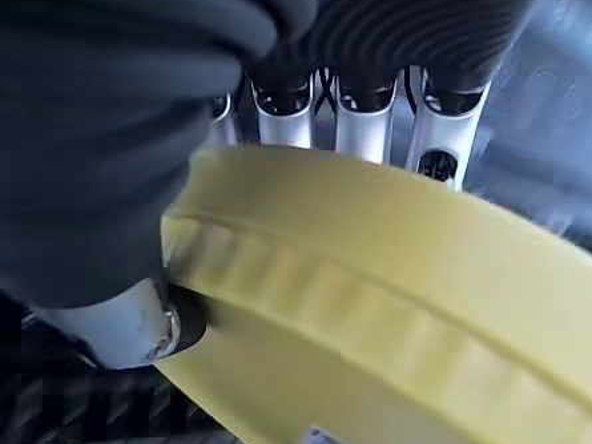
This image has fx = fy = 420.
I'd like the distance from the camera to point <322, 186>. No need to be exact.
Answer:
About 0.09m.
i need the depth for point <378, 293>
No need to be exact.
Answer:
Somewhere near 0.08m.
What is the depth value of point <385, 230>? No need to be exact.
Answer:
Looks like 0.08m.
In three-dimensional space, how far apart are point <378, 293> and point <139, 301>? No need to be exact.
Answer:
They're about 0.05m apart.
